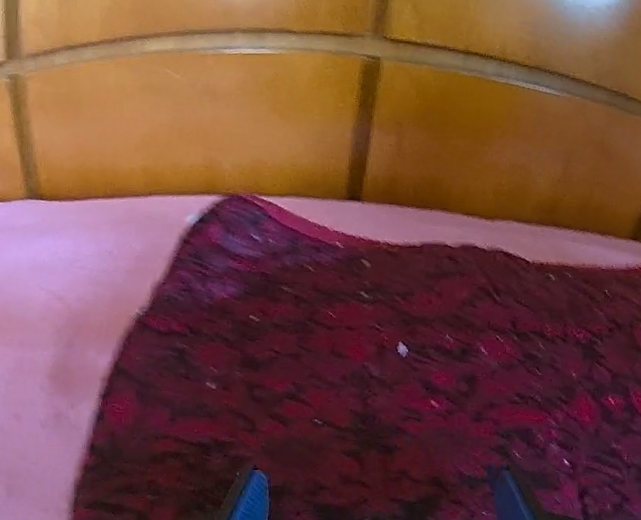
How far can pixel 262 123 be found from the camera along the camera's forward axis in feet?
1.494

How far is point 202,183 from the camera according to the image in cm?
48.5

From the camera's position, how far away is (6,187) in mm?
455

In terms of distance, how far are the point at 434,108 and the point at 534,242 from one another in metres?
0.166

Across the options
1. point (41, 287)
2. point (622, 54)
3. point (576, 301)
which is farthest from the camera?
point (622, 54)

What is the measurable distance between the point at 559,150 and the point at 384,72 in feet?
0.701

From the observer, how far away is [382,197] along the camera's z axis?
504mm

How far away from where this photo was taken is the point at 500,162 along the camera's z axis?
484 millimetres

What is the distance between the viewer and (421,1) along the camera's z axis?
0.395m

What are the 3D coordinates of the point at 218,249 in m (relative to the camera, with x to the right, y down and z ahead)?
(-0.052, -0.006, 0.241)

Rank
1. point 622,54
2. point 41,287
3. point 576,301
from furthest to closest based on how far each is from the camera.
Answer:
1. point 622,54
2. point 41,287
3. point 576,301

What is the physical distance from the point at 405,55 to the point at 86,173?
34.1 cm

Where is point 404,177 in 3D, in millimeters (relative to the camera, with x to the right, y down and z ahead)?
(85, -89, 492)

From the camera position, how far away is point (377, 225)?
0.421 m

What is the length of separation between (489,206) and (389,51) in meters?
0.208

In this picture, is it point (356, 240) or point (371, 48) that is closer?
point (356, 240)

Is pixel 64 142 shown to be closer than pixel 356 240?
No

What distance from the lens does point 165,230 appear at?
377mm

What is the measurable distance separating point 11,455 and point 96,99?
35.0cm

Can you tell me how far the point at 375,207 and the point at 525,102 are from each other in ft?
0.641

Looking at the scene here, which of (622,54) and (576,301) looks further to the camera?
(622,54)

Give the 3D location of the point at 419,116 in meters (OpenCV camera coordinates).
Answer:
(0.094, -0.146, 0.458)

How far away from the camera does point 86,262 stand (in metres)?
0.332
